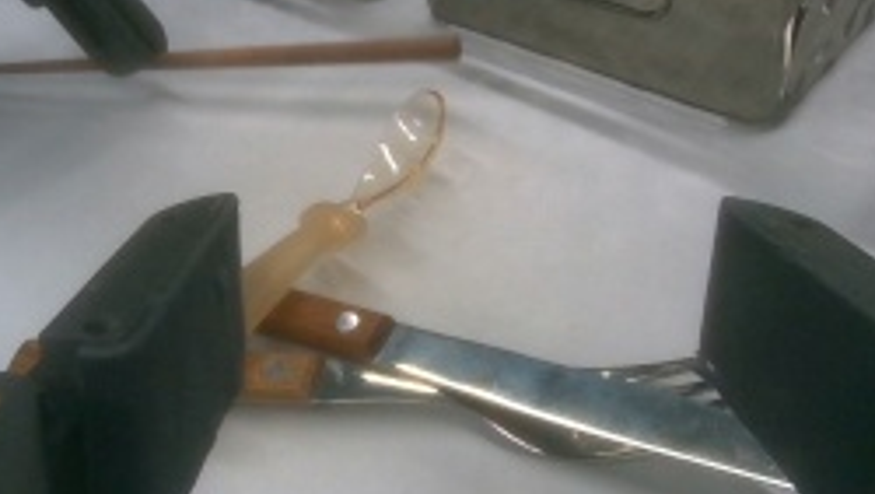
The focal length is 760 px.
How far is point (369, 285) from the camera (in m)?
0.22
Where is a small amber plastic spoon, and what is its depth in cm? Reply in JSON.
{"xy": [330, 222], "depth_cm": 21.4}
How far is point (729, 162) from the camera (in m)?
0.22
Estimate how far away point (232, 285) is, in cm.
9.2
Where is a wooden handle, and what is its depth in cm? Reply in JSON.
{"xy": [337, 327], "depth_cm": 19.7}
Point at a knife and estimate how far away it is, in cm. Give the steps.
Pixel: (631, 411)
Endpoints: (522, 416), (537, 358)
Size in the image = sqrt((537 - 522)^2 + (416 - 358)^2) = 60 px
True size: about 1.4 cm
Depth = focal length * true size / size in the image = 760 * 1.4 / 60 = 17.7 cm
